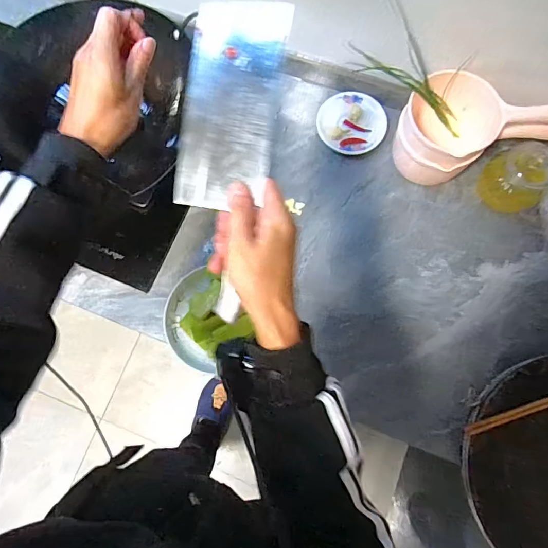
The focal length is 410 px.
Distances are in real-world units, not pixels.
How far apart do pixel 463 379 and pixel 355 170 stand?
41.1cm

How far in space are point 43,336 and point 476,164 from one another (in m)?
0.717

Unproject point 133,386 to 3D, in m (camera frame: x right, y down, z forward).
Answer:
(-0.491, 0.394, 1.419)

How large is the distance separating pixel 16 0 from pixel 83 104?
2.568 feet

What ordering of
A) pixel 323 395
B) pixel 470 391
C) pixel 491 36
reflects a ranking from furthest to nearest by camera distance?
pixel 470 391 → pixel 491 36 → pixel 323 395

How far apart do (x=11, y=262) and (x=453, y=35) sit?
0.660 m

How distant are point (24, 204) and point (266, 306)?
0.216m

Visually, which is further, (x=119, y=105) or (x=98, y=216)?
(x=98, y=216)

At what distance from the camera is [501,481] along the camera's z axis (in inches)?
30.36

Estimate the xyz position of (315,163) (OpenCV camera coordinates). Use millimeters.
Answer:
(78, -208, 768)

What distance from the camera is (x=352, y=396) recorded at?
696mm

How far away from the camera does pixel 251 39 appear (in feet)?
1.210

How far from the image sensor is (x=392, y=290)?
71.3 cm

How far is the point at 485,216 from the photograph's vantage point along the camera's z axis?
71.3 cm

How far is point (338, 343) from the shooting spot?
70.6 centimetres

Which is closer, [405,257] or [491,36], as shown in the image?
[491,36]

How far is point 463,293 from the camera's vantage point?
703 mm

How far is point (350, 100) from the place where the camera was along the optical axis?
77.4cm

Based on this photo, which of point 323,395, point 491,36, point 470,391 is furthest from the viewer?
point 470,391

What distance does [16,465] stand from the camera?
1.252m

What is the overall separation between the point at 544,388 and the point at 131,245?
2.328 ft

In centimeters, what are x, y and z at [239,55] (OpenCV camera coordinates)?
(-3.2, -19.9, 36.9)
